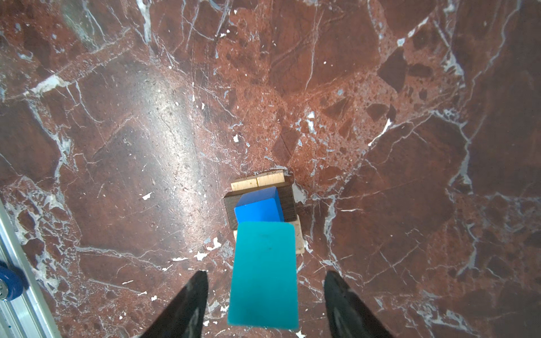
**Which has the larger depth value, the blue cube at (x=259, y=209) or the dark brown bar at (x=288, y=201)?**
That's the dark brown bar.

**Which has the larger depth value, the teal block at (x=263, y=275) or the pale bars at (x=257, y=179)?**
That's the pale bars.

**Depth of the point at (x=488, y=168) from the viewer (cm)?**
Looks like 16.9 cm.

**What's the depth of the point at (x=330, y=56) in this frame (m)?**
0.165 m, roughly.

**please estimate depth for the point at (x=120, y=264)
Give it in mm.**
I'd say 222 mm.

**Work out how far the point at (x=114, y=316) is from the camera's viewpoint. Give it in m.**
Around 0.236 m.

